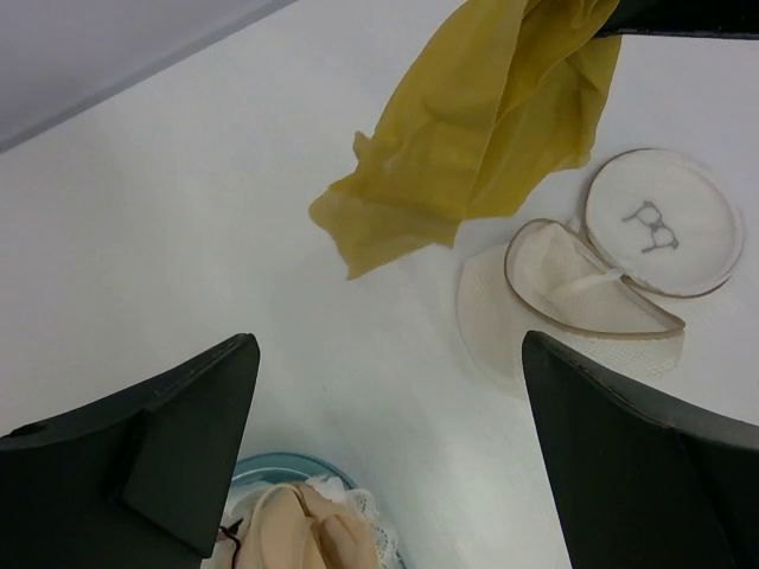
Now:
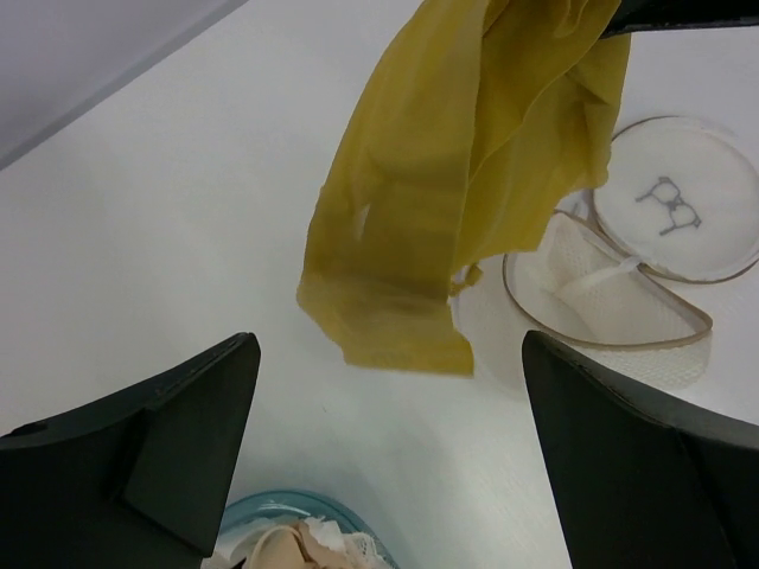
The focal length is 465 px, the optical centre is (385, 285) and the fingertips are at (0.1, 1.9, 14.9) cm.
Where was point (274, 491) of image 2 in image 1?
[275, 453]
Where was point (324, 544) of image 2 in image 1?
[327, 497]
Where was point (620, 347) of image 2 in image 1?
[599, 334]
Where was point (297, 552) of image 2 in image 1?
[297, 508]
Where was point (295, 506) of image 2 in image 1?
[295, 468]
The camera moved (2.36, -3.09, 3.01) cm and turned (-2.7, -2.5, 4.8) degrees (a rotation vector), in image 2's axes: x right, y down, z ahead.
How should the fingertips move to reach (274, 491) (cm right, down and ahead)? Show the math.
Same point in image 1: (275, 453)
Lens distortion: small
Without the rotation = (275, 453) rotated by (2.7, 2.5, -4.8) degrees = (311, 435)
Shift in y = 435 - 491 = -56 px
Pixels from centre = 435 - 285 = 150 px
Depth = (focal length * move down - pixels from centre * move ahead) / shift = (465 * (-3.09) - 150 * 3.01) / (-56) = (-1436.85 - 451.5) / (-56) = -1888.35 / (-56) = 33.7 cm
Right of the camera ≈ -8.2 cm
Down from the camera ≈ 15.1 cm
Offset = (right, down, depth) - fingertips = (-8.2, 15.1, 33.7) - (0.1, 1.9, 14.9) = (-8.3, 13.2, 18.8) cm
If I closed now, would that point be between the fingertips? no
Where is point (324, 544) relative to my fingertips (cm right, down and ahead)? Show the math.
Same point in image 1: (327, 497)
Lens distortion: small
Without the rotation = (327, 497) rotated by (2.7, 2.5, -4.8) degrees = (365, 474)
Shift in y = 474 - 544 = -70 px
Pixels from centre = 474 - 285 = 189 px
Depth = (focal length * move down - pixels from centre * move ahead) / shift = (465 * (-3.09) - 189 * 3.01) / (-70) = (-1436.85 - 568.89) / (-70) = -2005.74 / (-70) = 28.7 cm
Right of the camera ≈ -3.8 cm
Down from the camera ≈ 16.2 cm
Offset = (right, down, depth) - fingertips = (-3.8, 16.2, 28.7) - (0.1, 1.9, 14.9) = (-3.9, 14.3, 13.8) cm
If I closed now, would that point be between the fingertips? no
